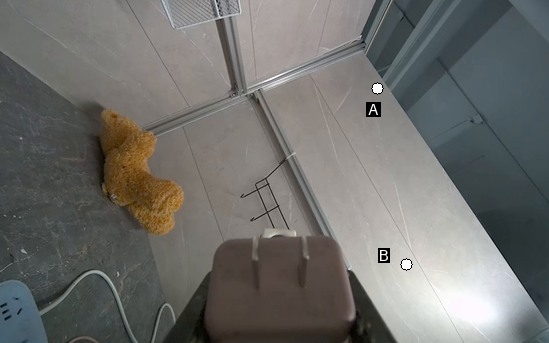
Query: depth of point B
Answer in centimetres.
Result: 76.4
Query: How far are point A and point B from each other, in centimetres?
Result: 56.6
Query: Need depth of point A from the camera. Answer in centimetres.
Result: 91.4
